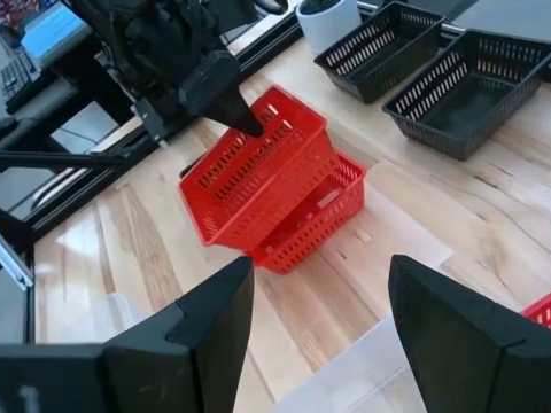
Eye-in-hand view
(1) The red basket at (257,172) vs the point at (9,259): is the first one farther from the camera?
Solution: no
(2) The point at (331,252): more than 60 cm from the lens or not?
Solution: no
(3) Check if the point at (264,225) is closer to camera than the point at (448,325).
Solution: no
